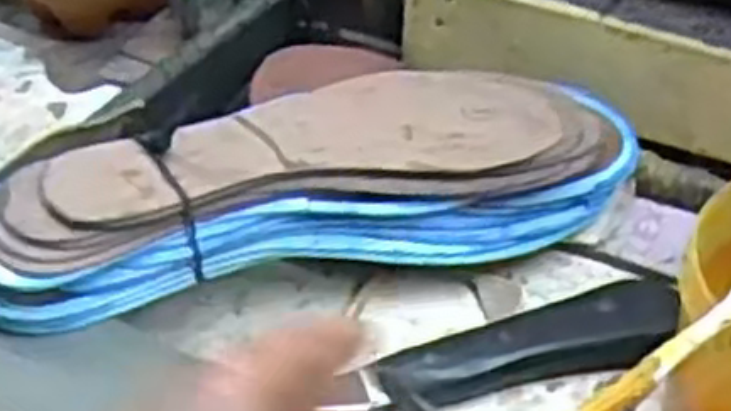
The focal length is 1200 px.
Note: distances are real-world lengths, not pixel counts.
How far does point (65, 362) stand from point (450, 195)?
0.533ft

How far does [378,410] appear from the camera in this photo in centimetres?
44.5

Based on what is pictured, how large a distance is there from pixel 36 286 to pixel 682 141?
287mm

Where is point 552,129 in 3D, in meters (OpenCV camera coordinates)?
(0.077, -0.031, 0.504)

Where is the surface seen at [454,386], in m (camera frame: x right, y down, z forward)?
(0.033, 0.068, 0.447)

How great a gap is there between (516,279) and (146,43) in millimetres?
282

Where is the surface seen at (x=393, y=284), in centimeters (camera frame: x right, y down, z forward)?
(1.2, 3.4, 50.7)

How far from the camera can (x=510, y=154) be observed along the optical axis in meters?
0.490

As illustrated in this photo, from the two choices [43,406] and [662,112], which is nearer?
[43,406]

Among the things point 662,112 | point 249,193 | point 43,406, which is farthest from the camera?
point 662,112

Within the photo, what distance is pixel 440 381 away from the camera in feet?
1.464

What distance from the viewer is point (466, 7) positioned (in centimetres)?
56.9

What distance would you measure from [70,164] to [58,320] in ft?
0.196

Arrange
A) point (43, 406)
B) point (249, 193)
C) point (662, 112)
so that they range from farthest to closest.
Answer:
point (662, 112) > point (249, 193) > point (43, 406)

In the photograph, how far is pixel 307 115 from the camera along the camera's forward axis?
1.622ft

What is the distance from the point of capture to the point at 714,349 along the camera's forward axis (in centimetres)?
37.6

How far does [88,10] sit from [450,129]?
0.276 m

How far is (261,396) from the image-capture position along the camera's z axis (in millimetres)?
267

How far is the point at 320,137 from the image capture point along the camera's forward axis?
0.483 m

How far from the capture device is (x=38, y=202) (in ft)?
1.462

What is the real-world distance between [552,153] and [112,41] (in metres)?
0.304
